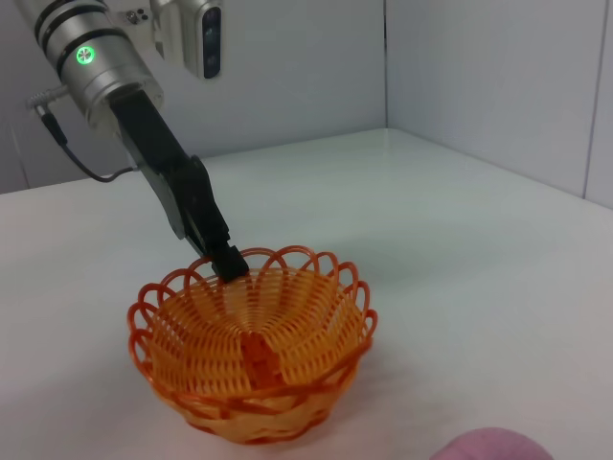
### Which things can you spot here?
Robot arm, basket, small red-orange object, pink rounded object

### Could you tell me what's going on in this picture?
A robot arm with a black gripper reaches over an orange woven basket holding a small red-orange object on a white surface, with part of a pink rounded object at the bottom edge.

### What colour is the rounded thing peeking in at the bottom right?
Pink

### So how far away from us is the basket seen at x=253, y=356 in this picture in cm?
approximately 35.1cm

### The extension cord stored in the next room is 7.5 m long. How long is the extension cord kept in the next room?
7.5 m

